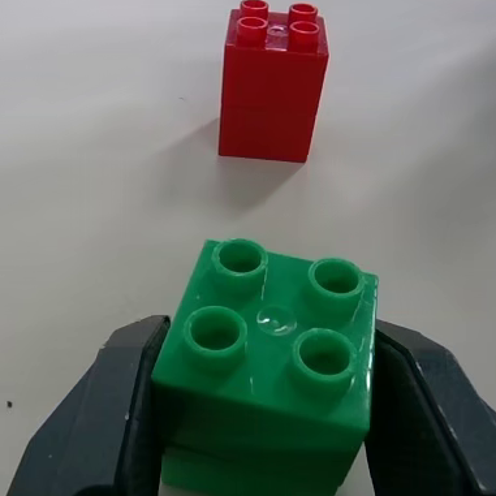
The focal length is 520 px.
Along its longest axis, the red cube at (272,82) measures 0.049 m.
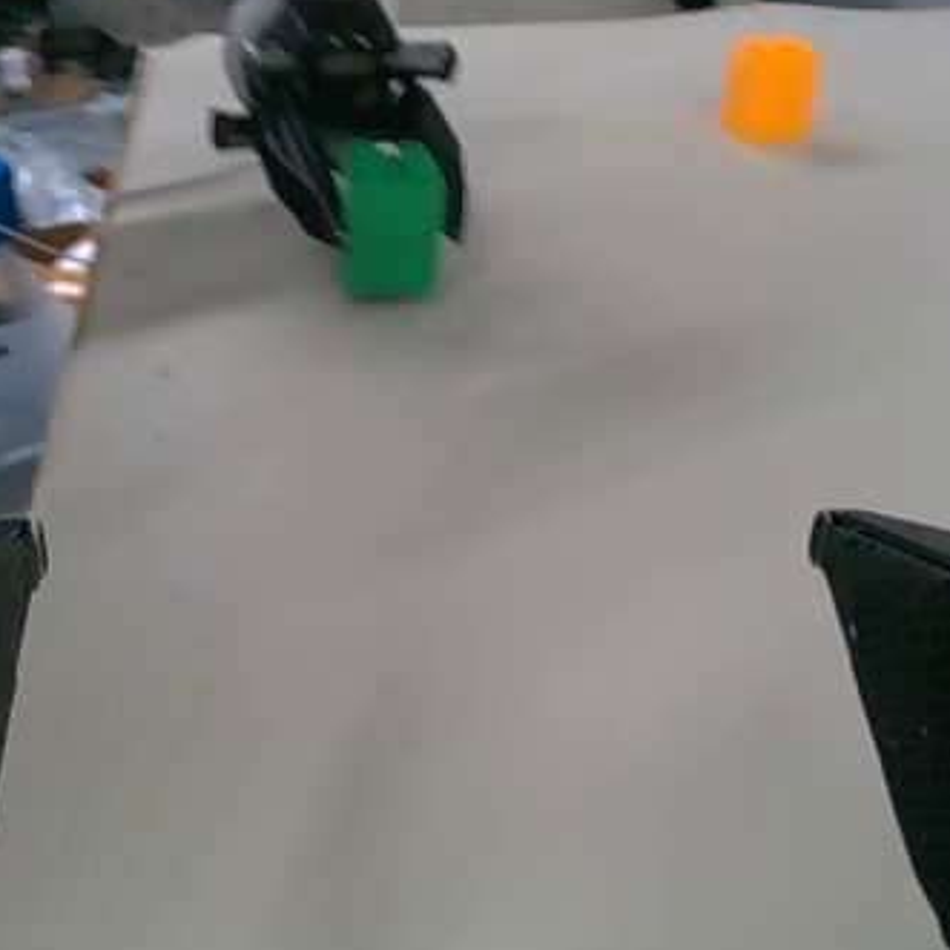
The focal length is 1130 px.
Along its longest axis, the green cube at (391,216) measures 0.050 m.
